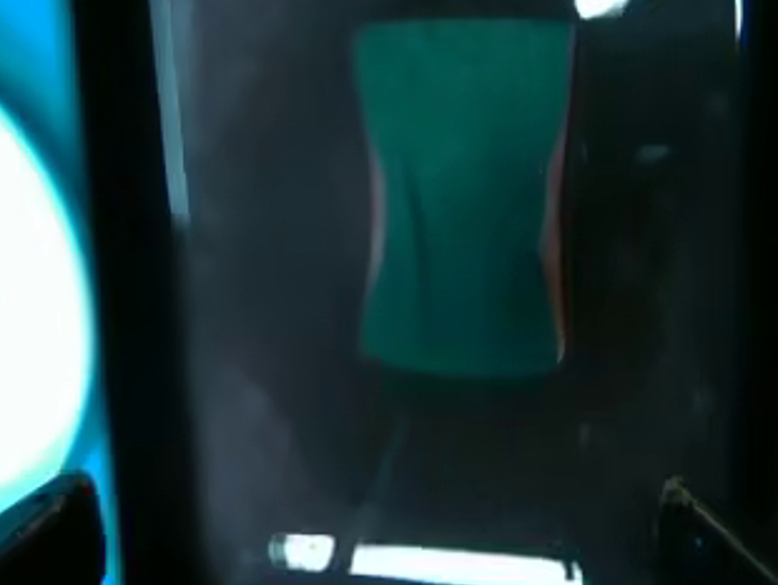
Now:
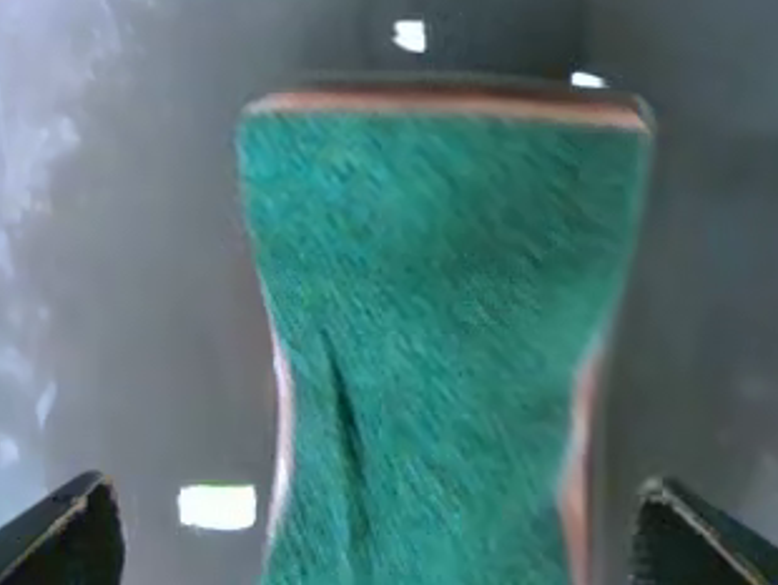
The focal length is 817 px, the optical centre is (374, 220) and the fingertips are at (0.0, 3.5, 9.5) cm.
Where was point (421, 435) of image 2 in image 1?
[458, 207]
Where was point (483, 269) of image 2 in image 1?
[490, 104]
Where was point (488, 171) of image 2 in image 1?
[488, 51]
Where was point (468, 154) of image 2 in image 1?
[478, 42]
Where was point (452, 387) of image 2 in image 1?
[475, 177]
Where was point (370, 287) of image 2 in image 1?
[427, 118]
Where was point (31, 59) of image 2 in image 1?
[230, 24]
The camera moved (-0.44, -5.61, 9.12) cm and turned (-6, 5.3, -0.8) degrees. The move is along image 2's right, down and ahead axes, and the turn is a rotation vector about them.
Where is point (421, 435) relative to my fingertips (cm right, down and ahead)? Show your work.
Same point in image 1: (458, 207)
Lens distortion: small
With the camera's turn undone = (458, 207) rotated by (6, -5.3, 0.8) degrees = (383, 122)
Disparity in y = 122 - 435 = -313 px
Pixels from centre = 122 - 220 = -98 px
Depth = (focal length * move down - pixels from centre * move ahead) / disparity = (817 * (-5.61) - (-98) * 9.12) / (-313) = (-4583.37 - (-893.76)) / (-313) = -3689.61 / (-313) = 11.8 cm
Right of the camera = (x - centre x) * depth / focal length = (421 - 374) * 11.8 / 817 = 0.7 cm
Down from the camera = (y - centre y) * depth / focal length = (435 - 220) * 11.8 / 817 = 3.1 cm
From the fingertips = (right, down, depth) - fingertips = (0.7, 3.1, 11.8) - (0.0, 3.5, 9.5) = (0.7, -0.4, 2.3) cm
Between the fingers? no
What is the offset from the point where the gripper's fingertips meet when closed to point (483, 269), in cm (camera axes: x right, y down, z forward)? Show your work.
Same point in image 1: (490, 104)
Lens distortion: small
With the camera's turn undone = (490, 104) rotated by (6, -5.3, 0.8) degrees = (417, 18)
Disparity in y = 18 - 269 = -251 px
Pixels from centre = 18 - 220 = -202 px
Depth = (focal length * move down - pixels from centre * move ahead) / disparity = (817 * (-5.61) - (-202) * 9.12) / (-251) = (-4583.37 - (-1842.24)) / (-251) = -2741.13 / (-251) = 10.9 cm
Right of the camera = (x - centre x) * depth / focal length = (483 - 374) * 10.9 / 817 = 1.5 cm
Down from the camera = (y - centre y) * depth / focal length = (269 - 220) * 10.9 / 817 = 0.7 cm
From the fingertips = (right, down, depth) - fingertips = (1.5, 0.7, 10.9) - (0.0, 3.5, 9.5) = (1.5, -2.8, 1.4) cm
Between the fingers? no
